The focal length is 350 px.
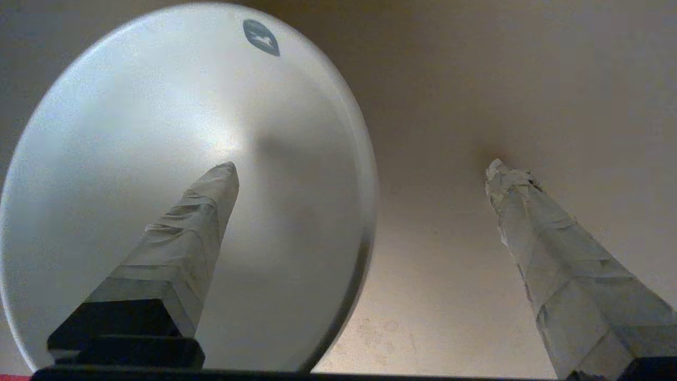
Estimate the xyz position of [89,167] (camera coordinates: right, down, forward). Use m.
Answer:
(-0.093, -0.008, 0.127)

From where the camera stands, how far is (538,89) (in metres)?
0.133

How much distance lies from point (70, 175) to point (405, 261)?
0.421 ft

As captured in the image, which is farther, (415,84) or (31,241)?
(415,84)

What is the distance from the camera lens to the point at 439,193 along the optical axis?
0.136 metres

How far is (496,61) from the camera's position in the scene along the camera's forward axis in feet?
0.455

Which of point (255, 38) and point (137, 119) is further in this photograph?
point (137, 119)

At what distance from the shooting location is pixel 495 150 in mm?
133

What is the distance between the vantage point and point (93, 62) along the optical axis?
0.117 meters

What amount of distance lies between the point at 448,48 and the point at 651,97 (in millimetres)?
75

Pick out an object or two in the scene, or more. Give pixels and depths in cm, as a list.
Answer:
- dish (155,131): 13.6 cm

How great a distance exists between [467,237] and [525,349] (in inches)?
1.73

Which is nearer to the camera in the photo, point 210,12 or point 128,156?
point 210,12

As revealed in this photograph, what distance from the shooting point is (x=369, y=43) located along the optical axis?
0.154 m

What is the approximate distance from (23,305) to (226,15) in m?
0.109

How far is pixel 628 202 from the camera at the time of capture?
12.0 cm

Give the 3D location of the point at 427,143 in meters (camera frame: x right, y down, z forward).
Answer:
(0.036, -0.019, 0.140)

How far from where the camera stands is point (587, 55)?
13.0 centimetres
